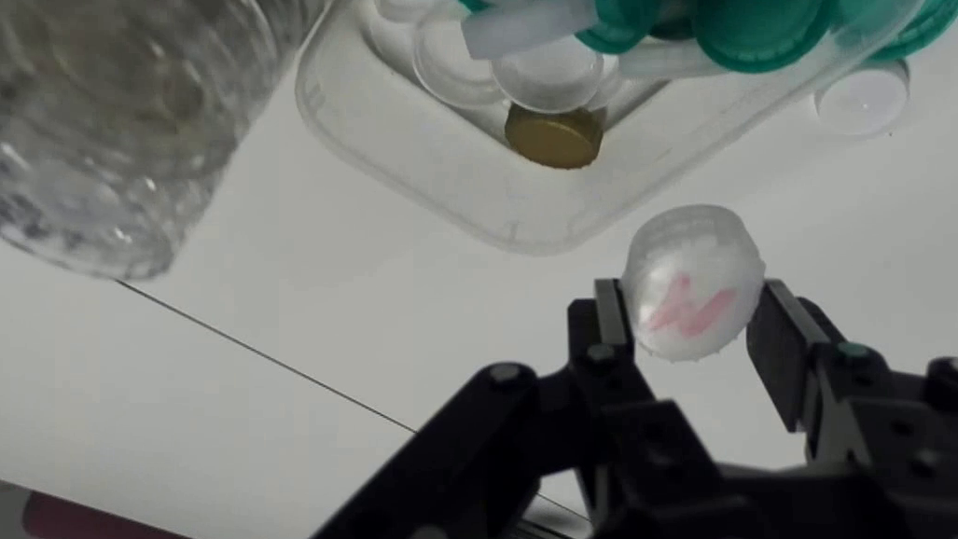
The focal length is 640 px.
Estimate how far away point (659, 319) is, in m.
0.162
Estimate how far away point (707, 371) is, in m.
0.408
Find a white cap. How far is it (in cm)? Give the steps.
Pixel: (687, 330)
Opposite edges: (678, 207), (710, 353)
Size in the image = √((710 − 678)² + (353 − 207)²) = 149 px
Physical size ≈ 4.0 cm
Depth = focal length × physical size ÷ size in the image = 640 × 4.0 ÷ 149 = 17.2 cm
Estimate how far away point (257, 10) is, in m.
0.130
